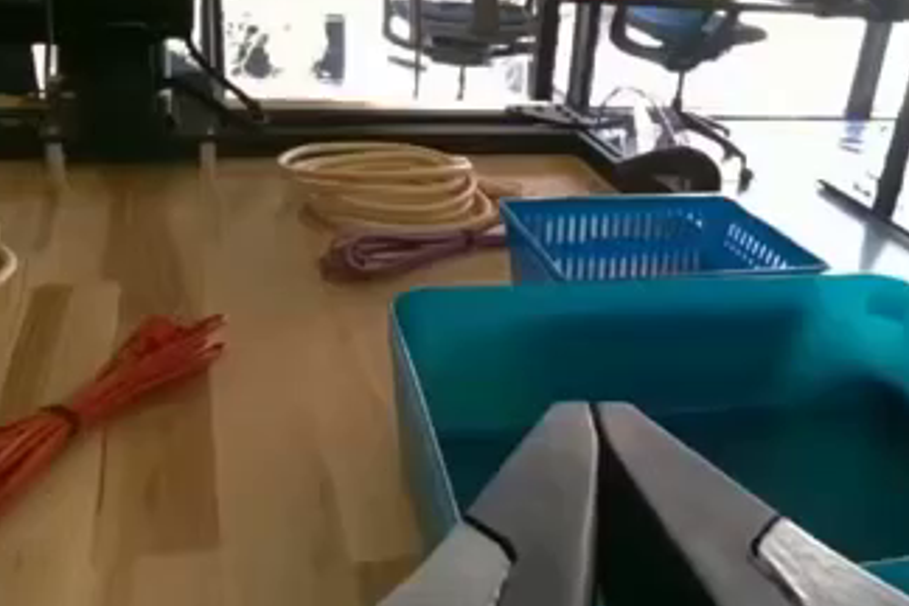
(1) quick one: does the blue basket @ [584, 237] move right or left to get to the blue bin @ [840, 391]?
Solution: right
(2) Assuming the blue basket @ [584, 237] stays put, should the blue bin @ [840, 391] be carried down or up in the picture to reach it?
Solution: up
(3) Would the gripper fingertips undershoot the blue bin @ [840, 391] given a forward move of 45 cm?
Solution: no
